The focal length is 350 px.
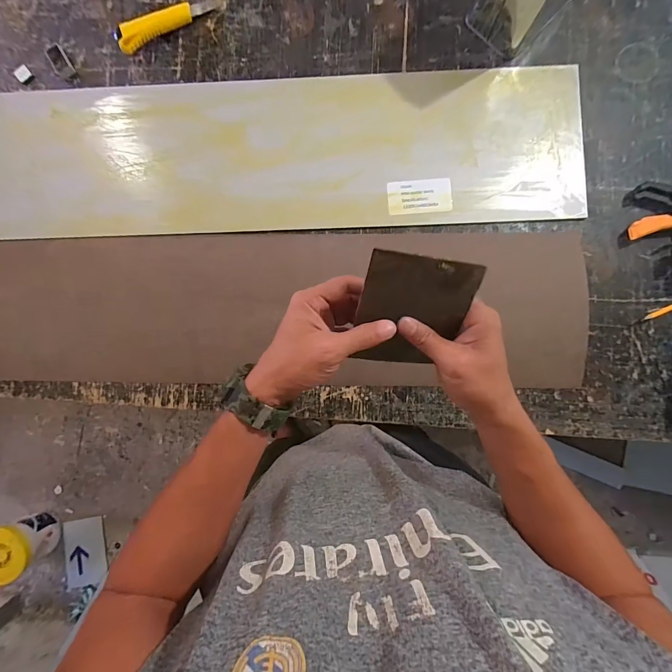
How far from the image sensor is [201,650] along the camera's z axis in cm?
20.4

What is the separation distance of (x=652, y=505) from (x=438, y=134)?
5.283 feet

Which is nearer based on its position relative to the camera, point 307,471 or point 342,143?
point 307,471

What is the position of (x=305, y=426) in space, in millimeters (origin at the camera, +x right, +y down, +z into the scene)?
(-134, 385, 1482)

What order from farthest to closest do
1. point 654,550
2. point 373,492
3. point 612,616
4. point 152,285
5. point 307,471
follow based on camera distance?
point 654,550, point 152,285, point 307,471, point 373,492, point 612,616

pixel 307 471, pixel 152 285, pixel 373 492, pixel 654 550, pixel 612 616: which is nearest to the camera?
pixel 612 616

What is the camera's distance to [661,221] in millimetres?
552

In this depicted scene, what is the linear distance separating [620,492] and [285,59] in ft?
5.800

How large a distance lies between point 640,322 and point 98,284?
876mm

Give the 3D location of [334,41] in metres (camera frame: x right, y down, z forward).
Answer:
(-0.005, -0.501, 0.595)

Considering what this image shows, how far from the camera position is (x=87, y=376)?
58.2 centimetres

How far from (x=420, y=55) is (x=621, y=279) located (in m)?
0.494

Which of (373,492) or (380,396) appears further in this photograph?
(380,396)

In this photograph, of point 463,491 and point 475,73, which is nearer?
point 463,491

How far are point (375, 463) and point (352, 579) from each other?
139 mm

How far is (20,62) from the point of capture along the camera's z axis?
59.8 centimetres

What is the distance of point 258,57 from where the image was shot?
0.594 metres

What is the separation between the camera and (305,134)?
22.17 inches

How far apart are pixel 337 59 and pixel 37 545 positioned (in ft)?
6.390

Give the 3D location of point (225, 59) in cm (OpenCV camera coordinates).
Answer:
(-19.2, -47.6, 59.6)

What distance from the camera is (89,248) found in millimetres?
561

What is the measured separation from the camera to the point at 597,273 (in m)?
0.574

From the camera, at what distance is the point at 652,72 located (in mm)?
597
